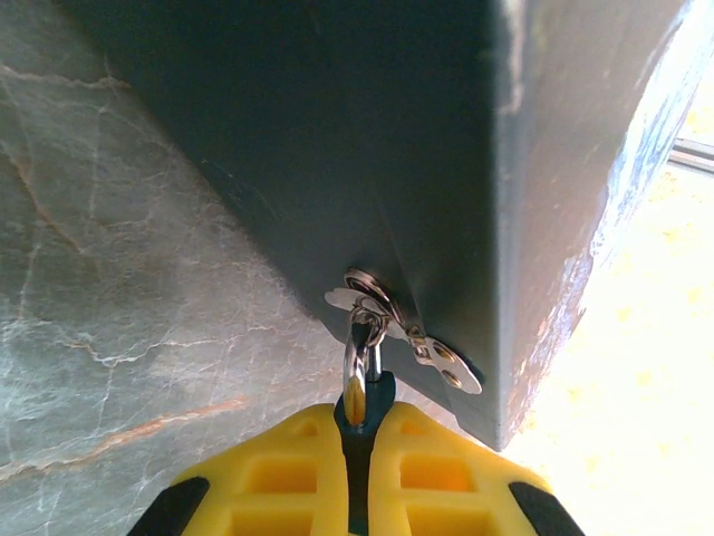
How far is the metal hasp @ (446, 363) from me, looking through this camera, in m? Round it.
0.09 m

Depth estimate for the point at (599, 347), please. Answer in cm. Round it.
66 cm

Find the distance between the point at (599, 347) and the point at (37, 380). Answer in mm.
722 mm

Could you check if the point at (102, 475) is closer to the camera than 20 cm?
Yes

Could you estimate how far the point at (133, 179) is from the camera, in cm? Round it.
10 cm

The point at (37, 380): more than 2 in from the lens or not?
Yes

